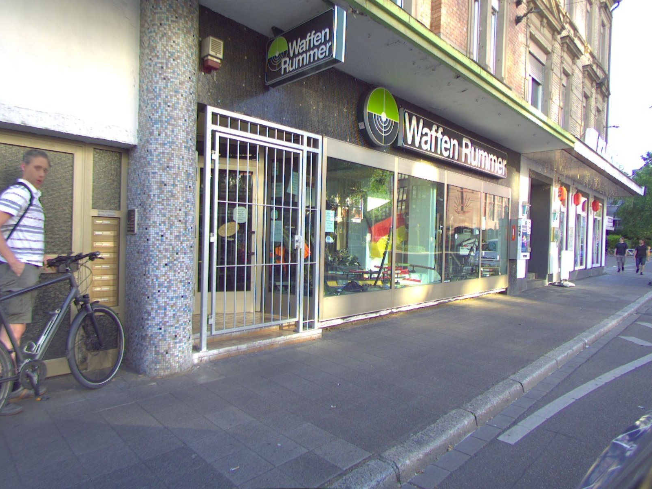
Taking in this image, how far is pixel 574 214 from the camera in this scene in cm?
1555

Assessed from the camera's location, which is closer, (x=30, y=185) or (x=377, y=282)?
(x=30, y=185)

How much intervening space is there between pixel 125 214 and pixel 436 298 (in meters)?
5.81

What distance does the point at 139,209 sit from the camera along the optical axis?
3.97 metres

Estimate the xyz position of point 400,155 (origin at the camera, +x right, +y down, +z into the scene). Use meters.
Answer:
(1.26, -1.45, 6.92)

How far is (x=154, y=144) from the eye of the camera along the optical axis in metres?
3.78

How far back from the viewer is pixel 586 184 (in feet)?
54.6

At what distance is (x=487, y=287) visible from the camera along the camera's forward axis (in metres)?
9.73

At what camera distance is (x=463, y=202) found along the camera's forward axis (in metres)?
11.3

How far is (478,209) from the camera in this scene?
11.4 meters

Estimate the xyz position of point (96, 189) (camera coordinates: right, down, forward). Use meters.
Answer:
(-2.30, -0.53, 3.91)

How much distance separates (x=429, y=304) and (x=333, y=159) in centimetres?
393

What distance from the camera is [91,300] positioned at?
12.9 feet

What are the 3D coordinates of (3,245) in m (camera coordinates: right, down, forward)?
(-2.38, 0.01, 2.84)

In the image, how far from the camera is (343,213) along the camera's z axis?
8.10m

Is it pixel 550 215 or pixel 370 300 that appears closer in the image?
pixel 370 300

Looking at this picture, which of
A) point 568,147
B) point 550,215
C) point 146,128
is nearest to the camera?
point 146,128

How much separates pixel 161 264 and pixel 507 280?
9.30 meters

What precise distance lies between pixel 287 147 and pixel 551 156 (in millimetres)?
9877

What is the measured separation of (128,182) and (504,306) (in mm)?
7663

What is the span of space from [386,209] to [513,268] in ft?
15.8

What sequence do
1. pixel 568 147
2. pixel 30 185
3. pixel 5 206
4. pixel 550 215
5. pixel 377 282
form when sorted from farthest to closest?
pixel 550 215
pixel 568 147
pixel 377 282
pixel 30 185
pixel 5 206

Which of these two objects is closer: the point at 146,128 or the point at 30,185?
the point at 30,185
